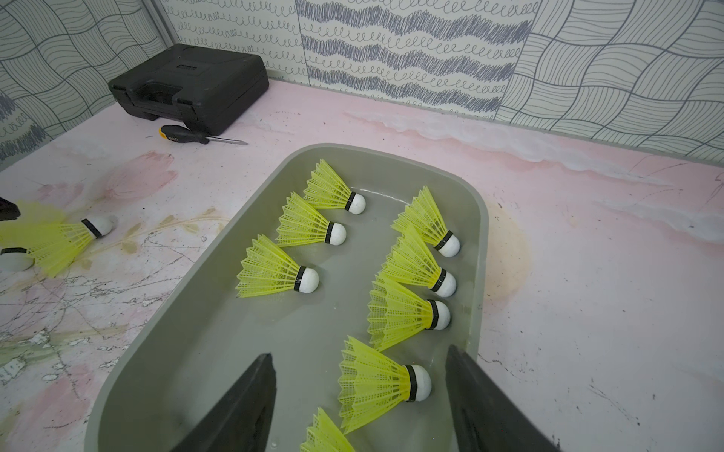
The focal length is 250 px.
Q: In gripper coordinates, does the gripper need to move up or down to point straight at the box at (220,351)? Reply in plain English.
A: In the gripper's own frame, the vertical direction toward the box at (220,351) is down.
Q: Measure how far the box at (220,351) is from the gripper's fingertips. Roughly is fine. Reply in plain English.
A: The fingertips are 23 cm from the box at (220,351).
